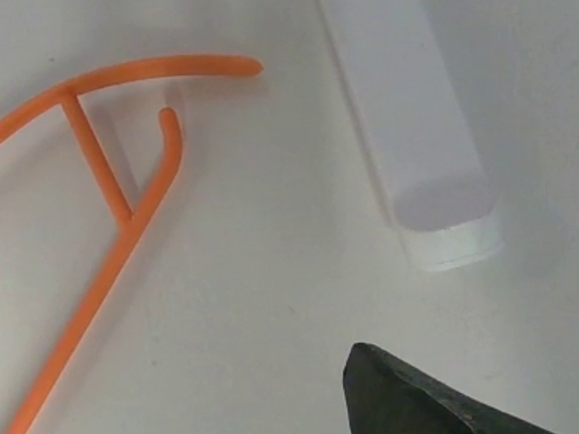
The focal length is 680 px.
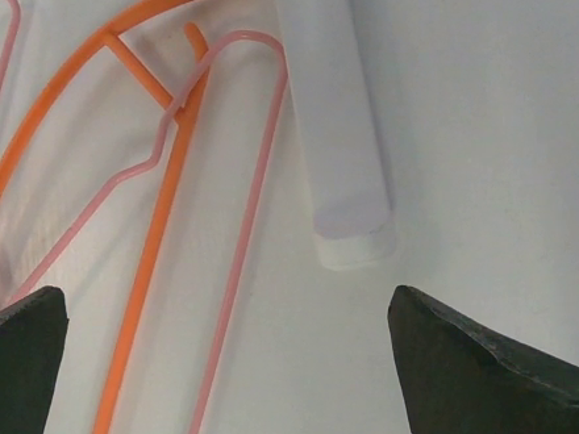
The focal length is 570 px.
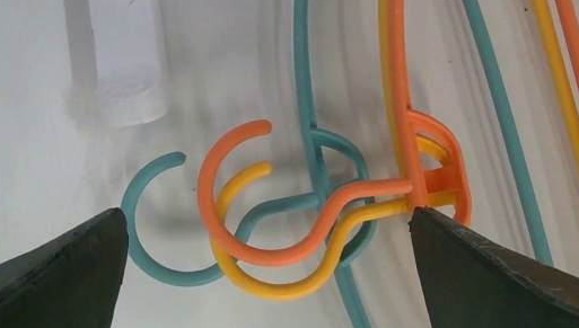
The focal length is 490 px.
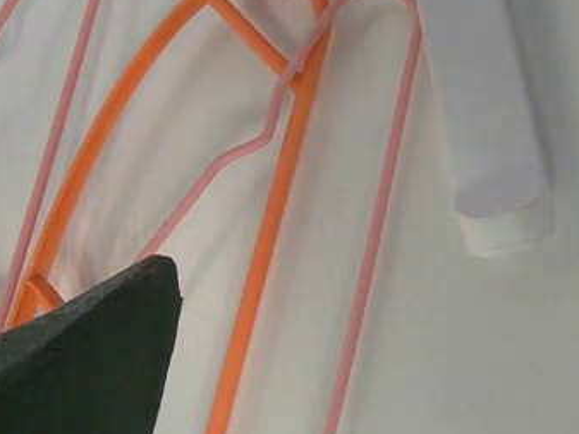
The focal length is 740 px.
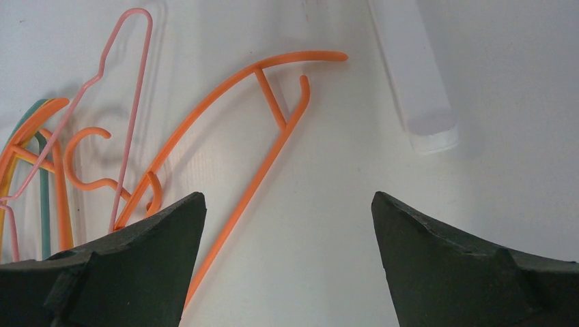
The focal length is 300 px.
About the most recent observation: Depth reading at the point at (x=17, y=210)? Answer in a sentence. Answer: It's 32.2 cm away.
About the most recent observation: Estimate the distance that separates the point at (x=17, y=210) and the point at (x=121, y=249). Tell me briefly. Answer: Approximately 35.6 cm.
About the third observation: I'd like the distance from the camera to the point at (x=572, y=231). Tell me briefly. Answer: Maybe 23.8 cm.
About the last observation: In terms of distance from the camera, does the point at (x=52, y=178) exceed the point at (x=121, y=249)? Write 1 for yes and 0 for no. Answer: 1
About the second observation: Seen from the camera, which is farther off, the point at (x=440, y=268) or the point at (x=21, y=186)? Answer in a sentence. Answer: The point at (x=21, y=186) is more distant.
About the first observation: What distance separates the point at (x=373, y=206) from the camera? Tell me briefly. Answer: Estimated at 24.2 cm.
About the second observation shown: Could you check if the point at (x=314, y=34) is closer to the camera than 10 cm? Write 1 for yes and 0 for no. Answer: 0
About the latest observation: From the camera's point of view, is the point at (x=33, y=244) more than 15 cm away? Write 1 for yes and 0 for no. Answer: 1
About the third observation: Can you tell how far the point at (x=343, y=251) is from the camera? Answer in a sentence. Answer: It's 22.6 cm away.
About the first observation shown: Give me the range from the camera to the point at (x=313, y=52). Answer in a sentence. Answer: Its depth is about 25.7 cm.
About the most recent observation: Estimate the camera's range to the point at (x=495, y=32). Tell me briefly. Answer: 20.5 cm.
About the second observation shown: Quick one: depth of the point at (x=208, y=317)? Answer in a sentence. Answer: The depth is 24.3 cm.
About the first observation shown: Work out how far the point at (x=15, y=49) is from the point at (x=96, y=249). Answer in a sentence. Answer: I'd say 9.3 cm.
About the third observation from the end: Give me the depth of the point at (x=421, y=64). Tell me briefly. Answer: Approximately 24.6 cm.
